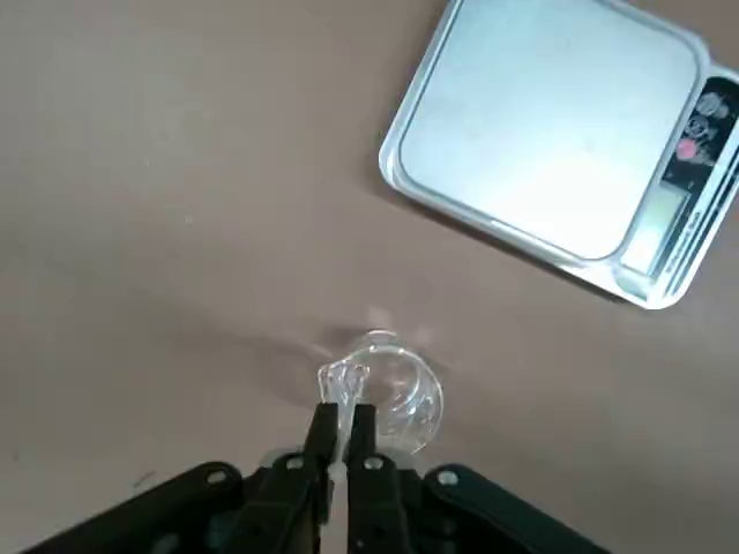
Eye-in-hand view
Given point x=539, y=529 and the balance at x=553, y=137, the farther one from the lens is the balance at x=553, y=137.
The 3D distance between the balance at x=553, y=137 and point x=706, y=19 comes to six inches.
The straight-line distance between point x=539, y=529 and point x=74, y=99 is thirteen inches.
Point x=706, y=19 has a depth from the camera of eleven inches.
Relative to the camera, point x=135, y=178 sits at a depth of eleven inches.
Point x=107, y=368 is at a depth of eleven inches.
